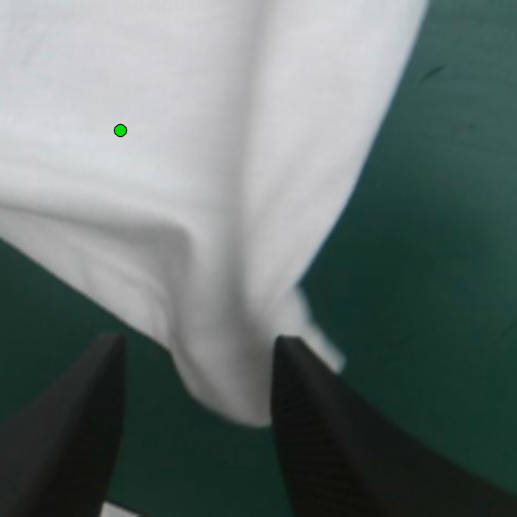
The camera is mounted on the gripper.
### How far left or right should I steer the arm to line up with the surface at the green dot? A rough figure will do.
Approximately 2 centimetres to the left.

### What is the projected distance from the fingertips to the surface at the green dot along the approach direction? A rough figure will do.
I'd say 6 centimetres.

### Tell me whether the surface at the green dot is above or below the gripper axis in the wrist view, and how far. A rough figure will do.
Around 5 centimetres up, I think.

